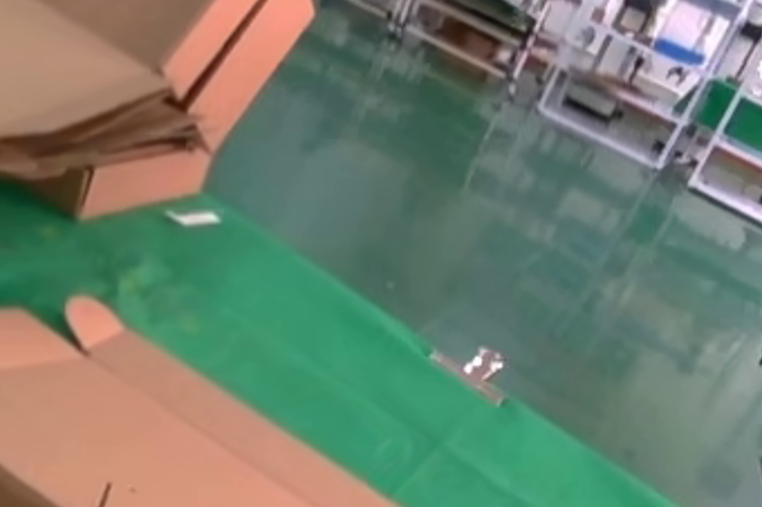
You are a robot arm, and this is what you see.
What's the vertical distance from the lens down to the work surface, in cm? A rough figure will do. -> approx. 35 cm
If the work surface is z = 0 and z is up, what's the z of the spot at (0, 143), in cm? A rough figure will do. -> approx. 12 cm
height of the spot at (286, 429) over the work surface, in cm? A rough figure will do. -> approx. 0 cm
